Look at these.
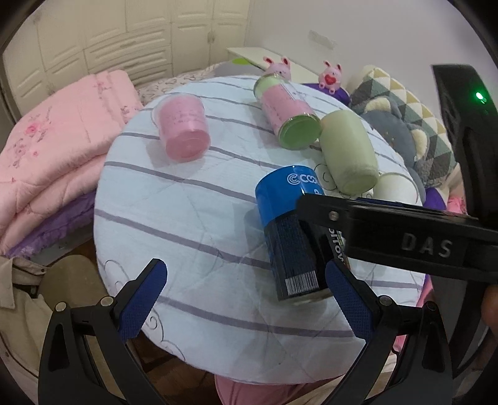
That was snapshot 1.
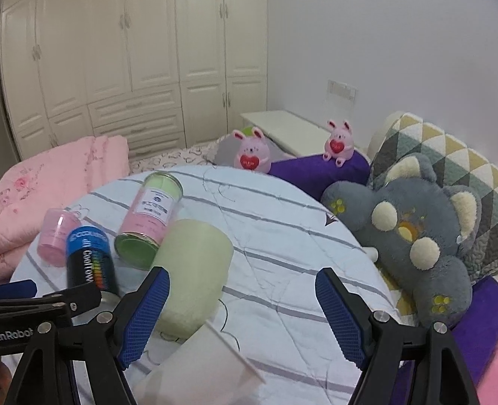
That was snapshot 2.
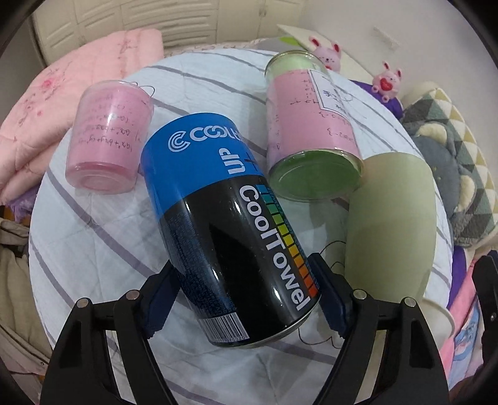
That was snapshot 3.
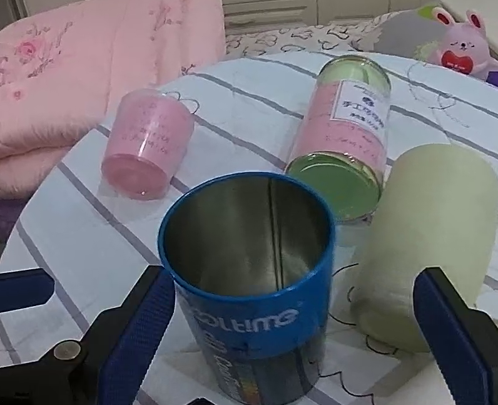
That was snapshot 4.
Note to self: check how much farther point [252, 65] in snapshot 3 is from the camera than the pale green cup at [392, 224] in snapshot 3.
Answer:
about 121 millimeters
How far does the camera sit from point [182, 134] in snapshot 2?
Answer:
about 1911 millimeters
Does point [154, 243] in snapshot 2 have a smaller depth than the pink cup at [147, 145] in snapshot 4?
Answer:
yes
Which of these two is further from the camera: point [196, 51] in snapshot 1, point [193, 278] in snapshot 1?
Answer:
point [196, 51] in snapshot 1
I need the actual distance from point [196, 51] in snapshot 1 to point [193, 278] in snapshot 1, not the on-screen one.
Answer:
about 2031 millimeters
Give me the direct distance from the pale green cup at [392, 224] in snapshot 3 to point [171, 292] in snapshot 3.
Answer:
about 130 millimeters
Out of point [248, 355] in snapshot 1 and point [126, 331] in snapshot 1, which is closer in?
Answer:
point [126, 331] in snapshot 1
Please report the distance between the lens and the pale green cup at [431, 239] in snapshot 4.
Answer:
about 178 millimeters
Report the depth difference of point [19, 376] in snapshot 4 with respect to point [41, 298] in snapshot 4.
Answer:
about -96 millimeters
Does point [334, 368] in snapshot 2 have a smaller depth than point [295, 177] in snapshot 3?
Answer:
no
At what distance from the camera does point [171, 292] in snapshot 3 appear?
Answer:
about 86 millimeters
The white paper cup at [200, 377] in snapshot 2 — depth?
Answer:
about 121 millimeters
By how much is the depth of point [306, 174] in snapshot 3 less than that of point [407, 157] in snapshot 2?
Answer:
534 millimeters
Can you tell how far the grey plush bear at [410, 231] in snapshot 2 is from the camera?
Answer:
about 558 millimeters
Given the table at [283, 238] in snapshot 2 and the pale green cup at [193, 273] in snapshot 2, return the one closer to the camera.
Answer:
the pale green cup
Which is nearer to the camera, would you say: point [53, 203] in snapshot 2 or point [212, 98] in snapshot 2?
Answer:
point [53, 203] in snapshot 2
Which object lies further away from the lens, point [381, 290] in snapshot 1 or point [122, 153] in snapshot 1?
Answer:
point [122, 153] in snapshot 1
